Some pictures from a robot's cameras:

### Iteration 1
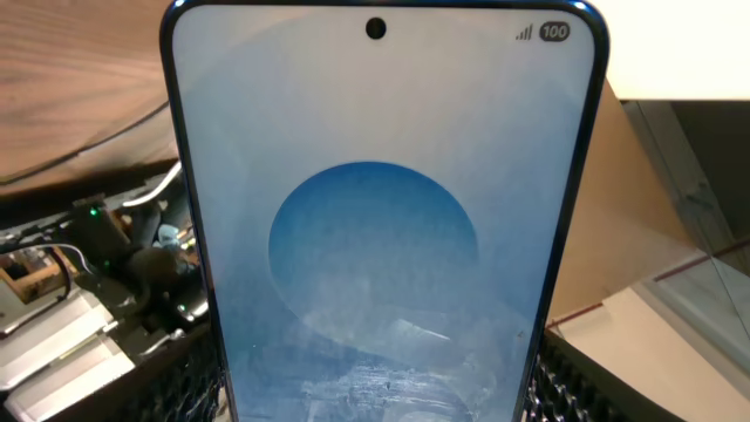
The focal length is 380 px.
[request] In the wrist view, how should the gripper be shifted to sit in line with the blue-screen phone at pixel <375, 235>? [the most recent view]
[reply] Right 0.1 cm and up 3.4 cm

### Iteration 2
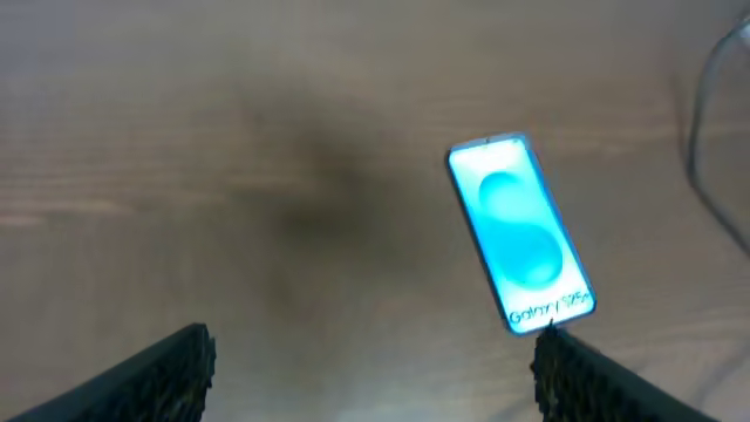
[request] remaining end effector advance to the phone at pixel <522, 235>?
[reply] 19.8 cm
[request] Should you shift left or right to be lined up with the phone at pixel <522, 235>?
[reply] Right
